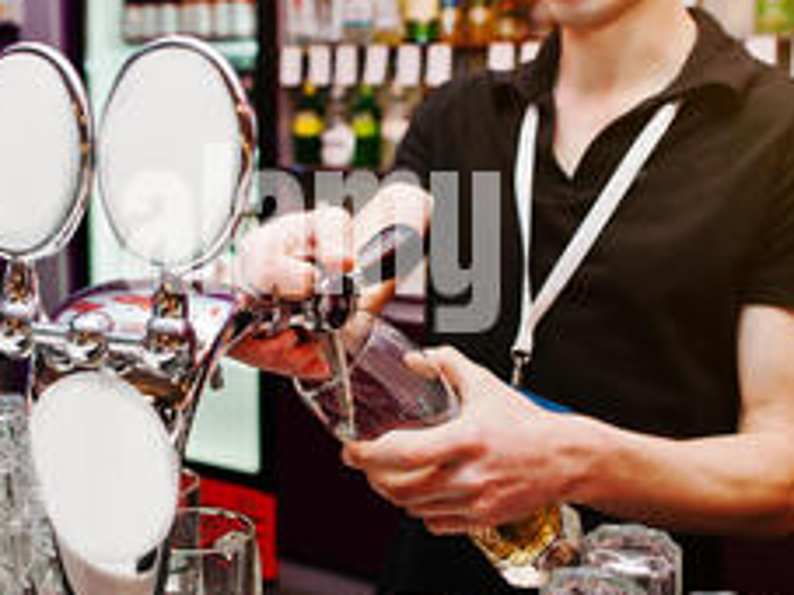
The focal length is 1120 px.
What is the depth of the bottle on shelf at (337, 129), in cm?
386.9
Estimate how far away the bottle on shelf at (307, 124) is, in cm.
392.6
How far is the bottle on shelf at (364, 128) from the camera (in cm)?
396.5
